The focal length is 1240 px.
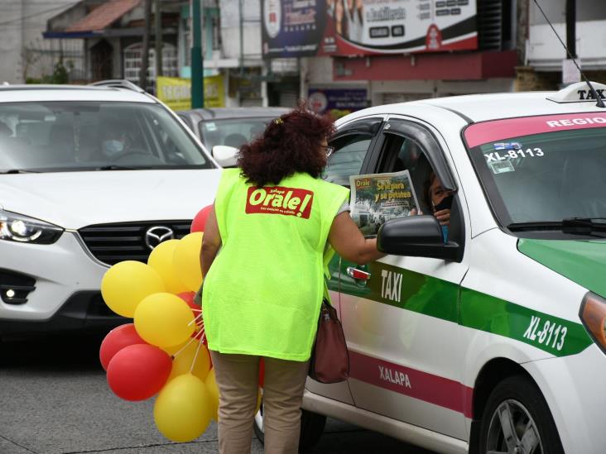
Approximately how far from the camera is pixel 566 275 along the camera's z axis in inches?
160

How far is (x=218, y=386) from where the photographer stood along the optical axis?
4.78 m

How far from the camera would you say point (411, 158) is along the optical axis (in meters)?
5.51

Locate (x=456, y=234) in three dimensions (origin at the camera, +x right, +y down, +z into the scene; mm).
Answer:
(576, 28, 4668)

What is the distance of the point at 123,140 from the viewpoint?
948 centimetres

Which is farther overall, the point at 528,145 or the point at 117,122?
the point at 117,122

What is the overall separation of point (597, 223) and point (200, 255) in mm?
1523

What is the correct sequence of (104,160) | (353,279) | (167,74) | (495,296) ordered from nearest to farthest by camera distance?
(495,296), (353,279), (104,160), (167,74)

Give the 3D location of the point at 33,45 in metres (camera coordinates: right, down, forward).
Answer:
(-12.25, -8.24, 56.56)

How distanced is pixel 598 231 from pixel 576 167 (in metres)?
0.44

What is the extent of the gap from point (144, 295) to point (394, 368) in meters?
1.28

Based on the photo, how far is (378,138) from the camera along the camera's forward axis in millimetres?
5551

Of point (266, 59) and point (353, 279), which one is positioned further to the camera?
point (266, 59)

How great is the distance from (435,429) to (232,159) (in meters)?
3.90

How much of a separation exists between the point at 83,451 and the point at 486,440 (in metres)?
2.56

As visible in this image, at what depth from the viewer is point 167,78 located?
125 ft

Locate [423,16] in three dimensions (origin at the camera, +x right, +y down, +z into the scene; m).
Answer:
(2.84, -4.95, 29.30)

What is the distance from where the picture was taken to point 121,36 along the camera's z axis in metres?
53.0

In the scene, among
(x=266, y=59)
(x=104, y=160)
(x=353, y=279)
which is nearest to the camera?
(x=353, y=279)

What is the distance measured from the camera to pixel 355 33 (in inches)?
1282

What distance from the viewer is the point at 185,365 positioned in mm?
5406

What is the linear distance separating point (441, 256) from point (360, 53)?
2842 cm
